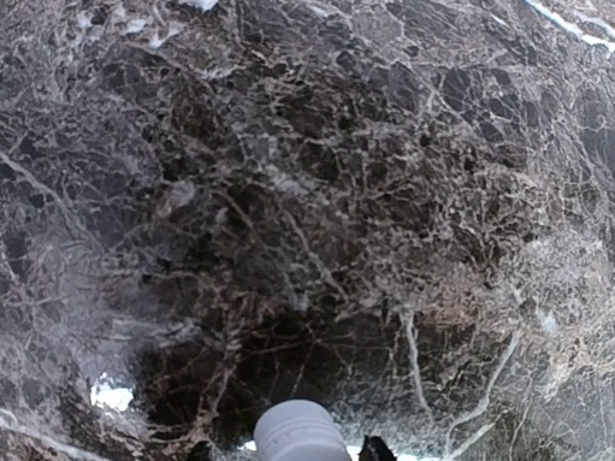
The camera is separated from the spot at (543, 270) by 12.5 centimetres.
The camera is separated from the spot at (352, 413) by 11.3 centimetres.
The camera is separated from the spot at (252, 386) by 10.6 centimetres.
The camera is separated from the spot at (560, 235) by 12.5 centimetres.
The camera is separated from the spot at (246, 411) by 10.6 centimetres.
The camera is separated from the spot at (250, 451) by 10.7 centimetres.
